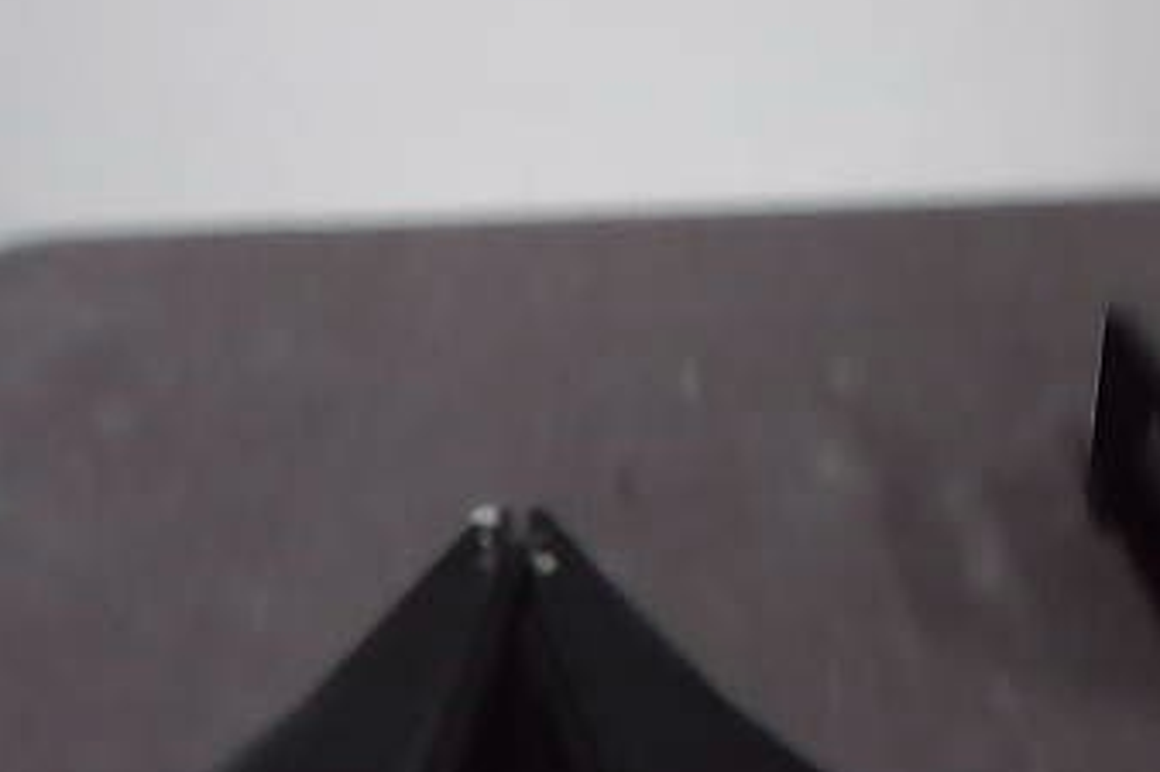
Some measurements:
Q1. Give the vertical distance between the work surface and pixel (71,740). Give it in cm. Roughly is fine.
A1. Its height is 0 centimeters.

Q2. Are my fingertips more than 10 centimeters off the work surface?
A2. Yes.

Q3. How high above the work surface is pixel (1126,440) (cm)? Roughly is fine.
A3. It's 3 centimeters up.

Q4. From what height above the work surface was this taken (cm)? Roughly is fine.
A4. It's 30 centimeters up.

